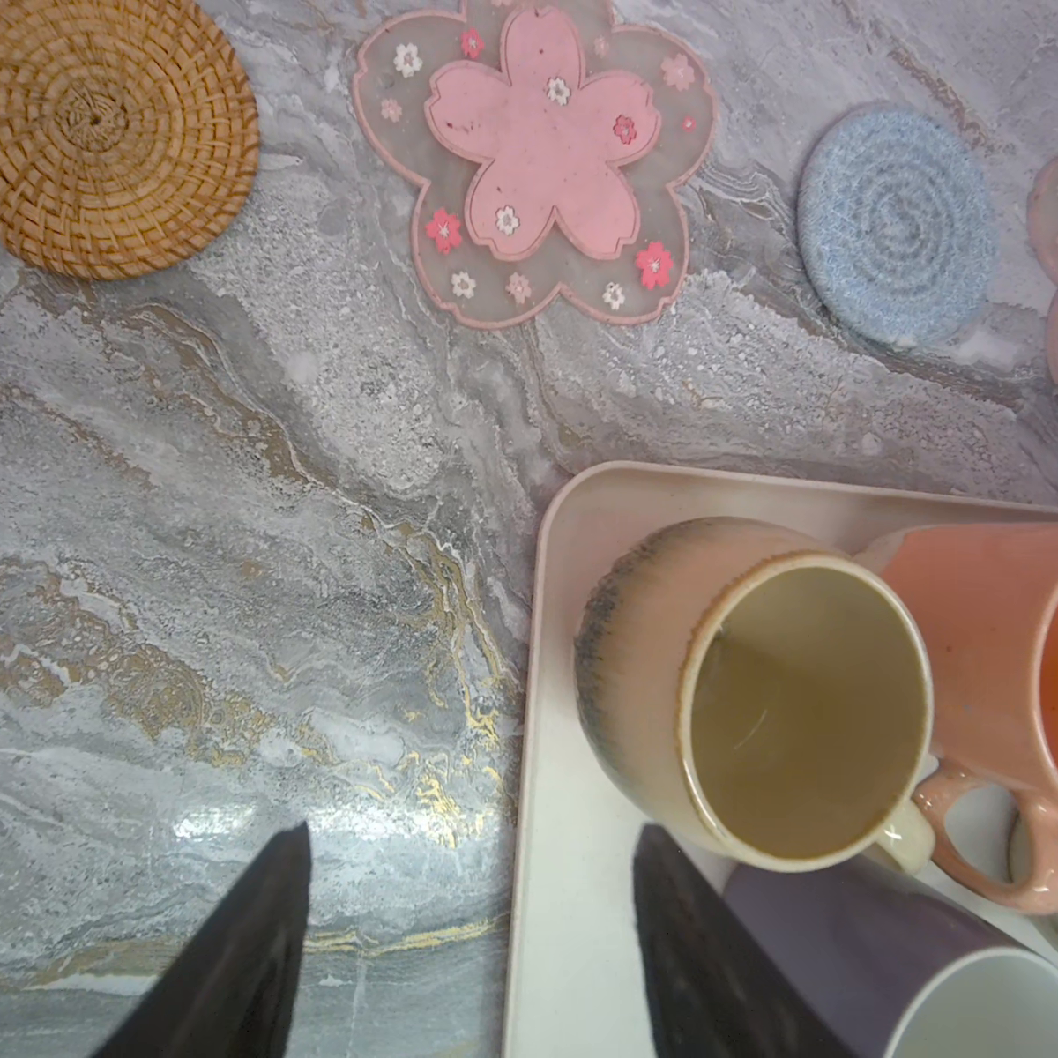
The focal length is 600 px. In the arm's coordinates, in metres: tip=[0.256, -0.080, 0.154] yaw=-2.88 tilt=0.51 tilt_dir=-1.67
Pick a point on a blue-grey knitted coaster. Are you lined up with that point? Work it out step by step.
Blue-grey knitted coaster: pixel (893, 204)
Where the gripper would land: (394, 661)
Offset right in the image ~ 0.230 m
Offset up in the image ~ 0.189 m
Image right, in the arm's axes = (cos(yaw), sin(yaw)) = (cos(-2.88), sin(-2.88)) = (-0.966, -0.259)
Image up, in the arm's axes = (-sin(yaw), cos(yaw)) = (0.259, -0.966)
Move = offset right * image right + offset up * image up = 0.230 * (-0.966, -0.259) + 0.189 * (0.259, -0.966) = (-0.173, -0.242) m
Goal = tip + move = (0.256, -0.080) + (-0.173, -0.242) = (0.083, -0.322) m
Length of the move = sqrt((-0.173)**2 + (-0.242)**2) = 0.297 m
Lined up (within 0.02 m)? 0.297 >= 0.02, so no
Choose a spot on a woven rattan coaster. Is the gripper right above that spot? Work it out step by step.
Woven rattan coaster: pixel (87, 100)
Where the gripper would land: (394, 661)
Offset right in the image ~ -0.109 m
Offset up in the image ~ 0.193 m
Image right, in the arm's axes = (cos(yaw), sin(yaw)) = (cos(-2.88), sin(-2.88)) = (-0.966, -0.259)
Image up, in the arm's axes = (-sin(yaw), cos(yaw)) = (0.259, -0.966)
Move = offset right * image right + offset up * image up = -0.109 * (-0.966, -0.259) + 0.193 * (0.259, -0.966) = (0.155, -0.158) m
Goal = tip + move = (0.256, -0.080) + (0.155, -0.158) = (0.411, -0.238) m
Length of the move = sqrt(0.155**2 + (-0.158)**2) = 0.221 m
Lined up (within 0.02 m)? 0.221 >= 0.02, so no
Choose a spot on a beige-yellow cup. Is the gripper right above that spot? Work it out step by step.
Beige-yellow cup: pixel (752, 666)
Where the gripper would land: (394, 661)
Offset right in the image ~ 0.136 m
Offset up in the image ~ -0.002 m
Image right, in the arm's axes = (cos(yaw), sin(yaw)) = (cos(-2.88), sin(-2.88)) = (-0.966, -0.259)
Image up, in the arm's axes = (-sin(yaw), cos(yaw)) = (0.259, -0.966)
Move = offset right * image right + offset up * image up = 0.136 * (-0.966, -0.259) + (-0.002) * (0.259, -0.966) = (-0.132, -0.033) m
Goal = tip + move = (0.256, -0.080) + (-0.132, -0.033) = (0.124, -0.113) m
Length of the move = sqrt((-0.132)**2 + (-0.033)**2) = 0.136 m
Lined up (within 0.02 m)? 0.136 >= 0.02, so no
